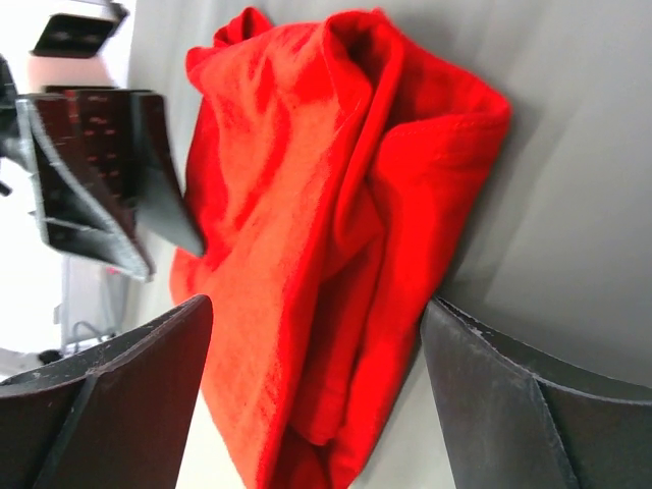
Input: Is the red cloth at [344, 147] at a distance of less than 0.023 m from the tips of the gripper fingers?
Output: No.
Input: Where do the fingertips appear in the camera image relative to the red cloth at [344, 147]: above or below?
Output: Below.
